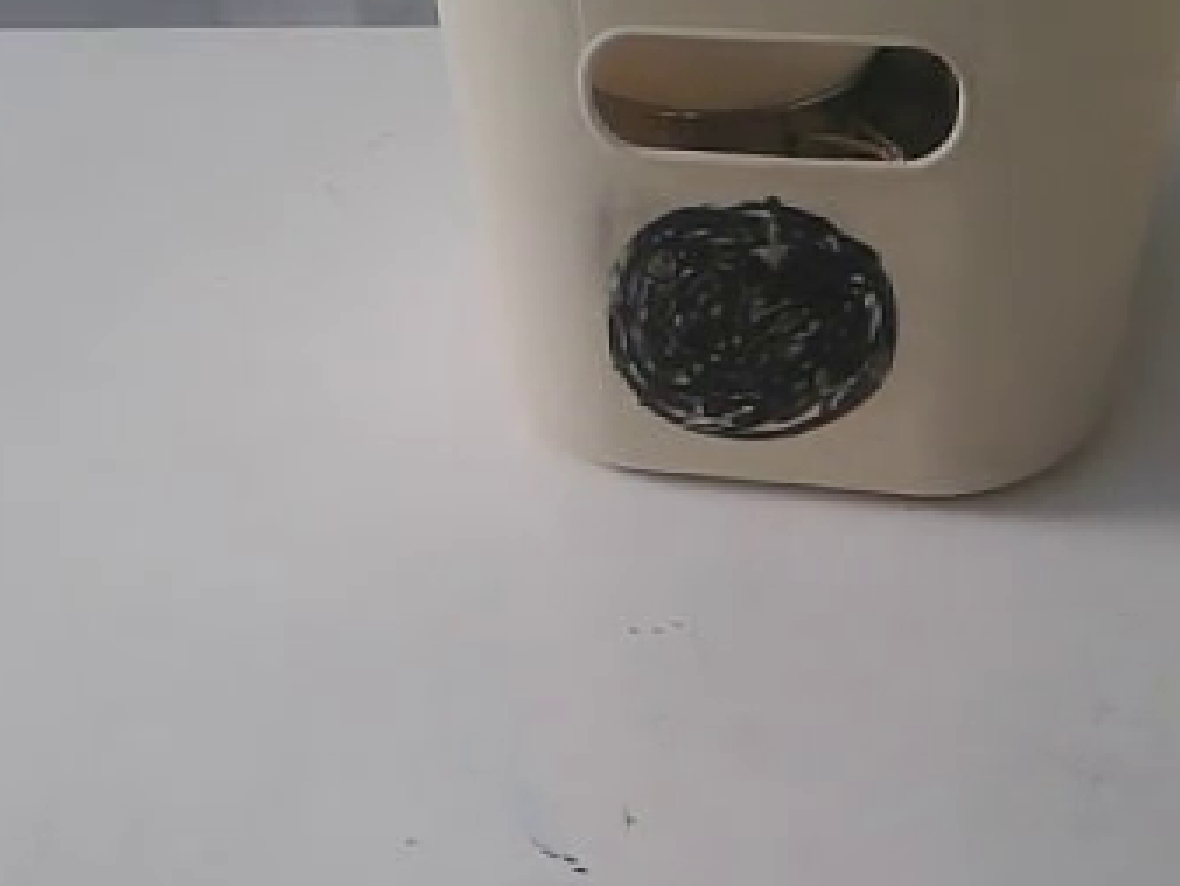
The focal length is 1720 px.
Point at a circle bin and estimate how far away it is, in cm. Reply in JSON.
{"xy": [880, 327], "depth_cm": 38.5}
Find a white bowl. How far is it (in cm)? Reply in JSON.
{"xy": [702, 75], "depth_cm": 37.7}
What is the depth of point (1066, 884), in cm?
32.4
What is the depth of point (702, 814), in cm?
34.2
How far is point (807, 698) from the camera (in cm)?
36.8
